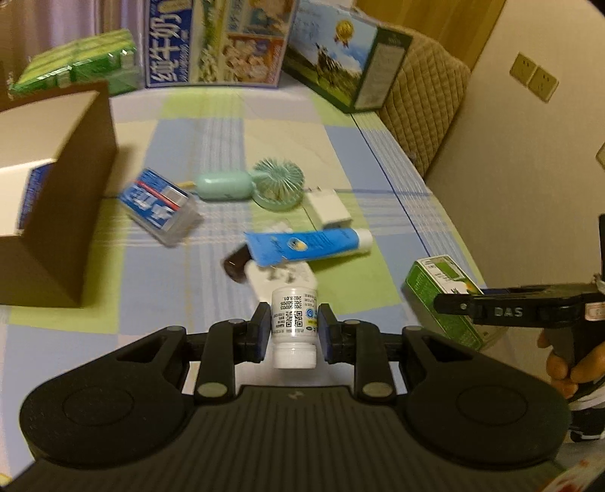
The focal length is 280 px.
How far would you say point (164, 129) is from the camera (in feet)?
1.287

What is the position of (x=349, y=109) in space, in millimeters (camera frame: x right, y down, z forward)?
(109, -267, 525)

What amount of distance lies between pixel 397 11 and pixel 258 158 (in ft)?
1.985

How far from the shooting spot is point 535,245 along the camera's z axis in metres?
0.616

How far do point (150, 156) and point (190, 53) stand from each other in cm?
25.0

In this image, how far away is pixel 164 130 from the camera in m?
0.391

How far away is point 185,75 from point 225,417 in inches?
23.19

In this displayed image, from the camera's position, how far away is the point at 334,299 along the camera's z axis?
28.7cm

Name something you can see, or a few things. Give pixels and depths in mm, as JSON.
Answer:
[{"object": "brown box", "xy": [57, 197], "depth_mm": 174}, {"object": "white bottle", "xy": [294, 326], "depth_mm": 139}]

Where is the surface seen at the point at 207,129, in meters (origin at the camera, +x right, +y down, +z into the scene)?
(-0.142, -0.178, 0.412)

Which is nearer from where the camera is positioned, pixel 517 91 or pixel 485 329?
pixel 485 329

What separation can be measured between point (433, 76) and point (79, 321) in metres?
0.953

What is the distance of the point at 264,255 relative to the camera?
0.856 ft

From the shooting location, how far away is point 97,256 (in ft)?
0.821

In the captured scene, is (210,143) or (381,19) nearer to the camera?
(210,143)

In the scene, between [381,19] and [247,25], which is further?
[381,19]

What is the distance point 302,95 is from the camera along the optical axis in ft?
1.801

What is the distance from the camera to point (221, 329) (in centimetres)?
9.7
